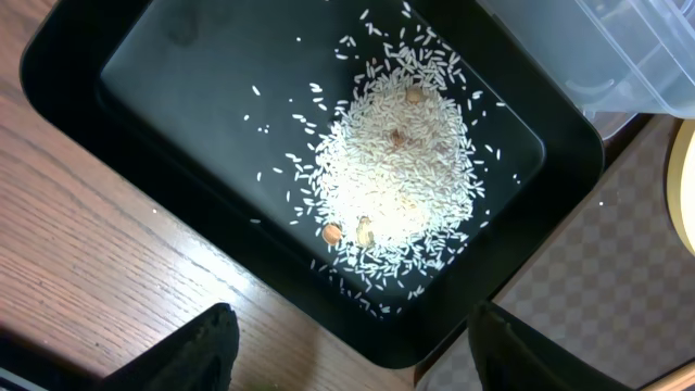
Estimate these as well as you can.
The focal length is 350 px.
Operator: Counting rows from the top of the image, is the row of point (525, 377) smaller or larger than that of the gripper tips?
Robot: larger
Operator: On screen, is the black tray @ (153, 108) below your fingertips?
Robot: no
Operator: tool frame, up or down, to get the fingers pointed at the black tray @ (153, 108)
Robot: up
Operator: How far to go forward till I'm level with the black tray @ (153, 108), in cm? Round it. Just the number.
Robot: 15
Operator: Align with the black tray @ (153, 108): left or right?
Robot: left
